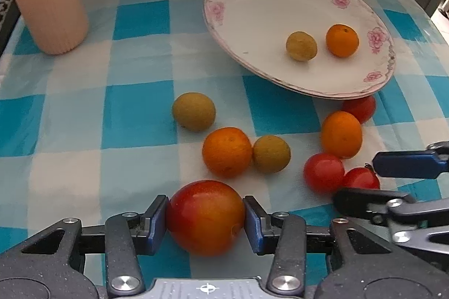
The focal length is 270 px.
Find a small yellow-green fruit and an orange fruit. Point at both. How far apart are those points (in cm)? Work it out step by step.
Small yellow-green fruit: pixel (192, 109), depth ≈ 18.2 cm
Orange fruit: pixel (227, 151), depth ≈ 16.5 cm
Difference across the image ≈ 3.5 cm
Depth difference = 18.2 - 16.5 = 1.7 cm
Total distance = √(difference across the image² + depth difference²) = √(3.5² + 1.7²) = 3.9 cm
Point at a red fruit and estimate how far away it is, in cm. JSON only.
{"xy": [322, 169], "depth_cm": 16.7}
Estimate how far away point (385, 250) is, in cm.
7.0
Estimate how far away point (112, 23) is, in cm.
24.7
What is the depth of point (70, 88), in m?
0.209
